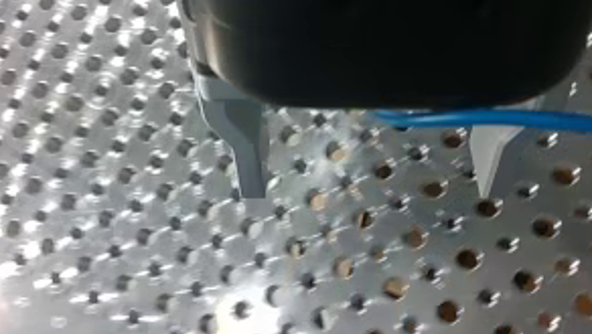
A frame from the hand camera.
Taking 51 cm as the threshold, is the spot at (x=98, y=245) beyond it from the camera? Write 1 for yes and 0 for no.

0

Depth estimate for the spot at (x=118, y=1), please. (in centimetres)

That's 28.6 cm.

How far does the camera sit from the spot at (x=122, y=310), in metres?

Around 0.249 m.

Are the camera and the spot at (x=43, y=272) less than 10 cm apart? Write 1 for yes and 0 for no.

0

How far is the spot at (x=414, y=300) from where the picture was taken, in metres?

Somewhere near 0.216 m.

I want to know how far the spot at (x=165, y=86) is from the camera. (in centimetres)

Close to 26.9 cm.

